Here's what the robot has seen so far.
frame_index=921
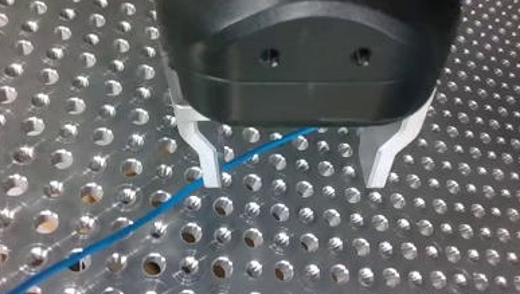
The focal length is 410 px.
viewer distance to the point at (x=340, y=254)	19.6cm
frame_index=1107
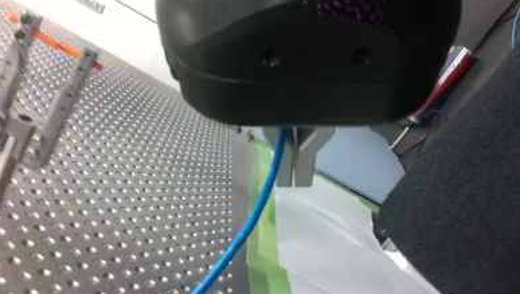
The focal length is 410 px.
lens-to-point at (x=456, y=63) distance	121.9cm
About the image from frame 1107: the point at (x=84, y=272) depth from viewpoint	29.2cm
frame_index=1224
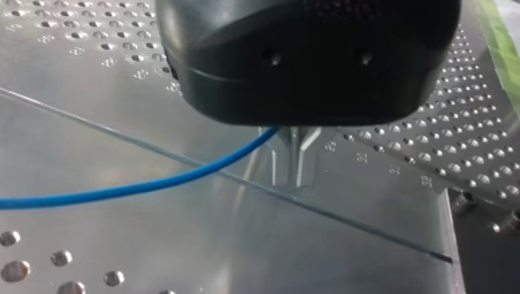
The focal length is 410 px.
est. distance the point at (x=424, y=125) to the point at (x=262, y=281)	18.9cm
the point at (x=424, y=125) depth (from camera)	29.2cm
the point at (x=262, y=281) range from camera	16.0cm
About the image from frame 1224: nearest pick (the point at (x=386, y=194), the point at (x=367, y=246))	The point at (x=367, y=246)
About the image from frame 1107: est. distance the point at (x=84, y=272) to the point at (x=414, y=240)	62.7cm
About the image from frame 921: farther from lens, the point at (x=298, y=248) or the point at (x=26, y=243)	The point at (x=298, y=248)
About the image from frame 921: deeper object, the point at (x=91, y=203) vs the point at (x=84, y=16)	The point at (x=84, y=16)
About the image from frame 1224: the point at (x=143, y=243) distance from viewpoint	15.9cm
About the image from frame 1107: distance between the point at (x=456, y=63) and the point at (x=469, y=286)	77.6cm
